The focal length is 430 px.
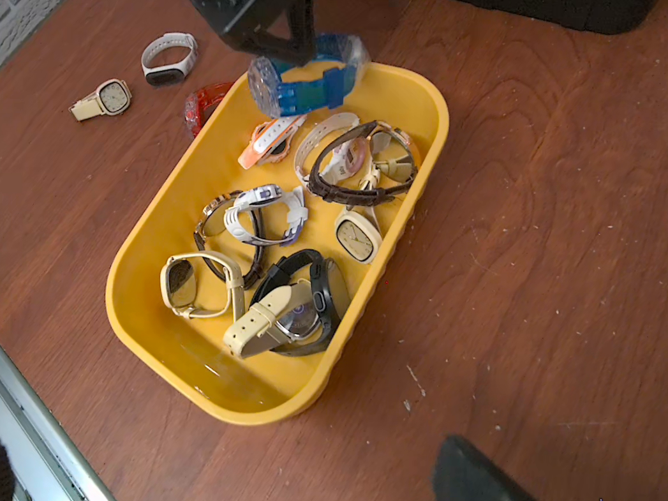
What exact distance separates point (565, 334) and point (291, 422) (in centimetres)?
16.9

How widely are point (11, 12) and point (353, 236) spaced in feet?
2.221

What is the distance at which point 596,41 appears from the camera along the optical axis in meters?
0.380

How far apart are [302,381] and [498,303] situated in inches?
5.16

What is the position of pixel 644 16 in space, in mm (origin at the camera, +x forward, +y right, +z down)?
(372, 221, -162)

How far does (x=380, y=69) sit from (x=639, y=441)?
24.2cm

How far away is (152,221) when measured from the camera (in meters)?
0.299

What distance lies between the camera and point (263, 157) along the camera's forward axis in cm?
36.0

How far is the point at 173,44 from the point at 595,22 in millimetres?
397

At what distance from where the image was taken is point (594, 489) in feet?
0.856

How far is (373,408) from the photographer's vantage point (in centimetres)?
28.4

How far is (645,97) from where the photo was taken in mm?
355

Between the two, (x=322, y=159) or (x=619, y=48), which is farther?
(x=619, y=48)

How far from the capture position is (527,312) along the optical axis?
30.0cm

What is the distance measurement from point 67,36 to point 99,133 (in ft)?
0.693

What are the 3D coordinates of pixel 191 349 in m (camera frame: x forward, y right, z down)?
(0.302, -0.105, 0.067)

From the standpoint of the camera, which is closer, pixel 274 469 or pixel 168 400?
pixel 274 469

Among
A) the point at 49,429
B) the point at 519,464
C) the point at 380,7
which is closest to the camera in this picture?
the point at 519,464

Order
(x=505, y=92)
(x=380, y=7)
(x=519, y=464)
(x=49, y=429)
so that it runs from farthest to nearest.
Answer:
(x=380, y=7) → (x=505, y=92) → (x=49, y=429) → (x=519, y=464)

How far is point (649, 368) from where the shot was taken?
28.2 cm

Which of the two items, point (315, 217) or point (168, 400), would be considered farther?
point (315, 217)

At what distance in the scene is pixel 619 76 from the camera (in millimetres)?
364

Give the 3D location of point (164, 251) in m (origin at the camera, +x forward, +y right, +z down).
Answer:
(0.315, -0.132, 0.001)
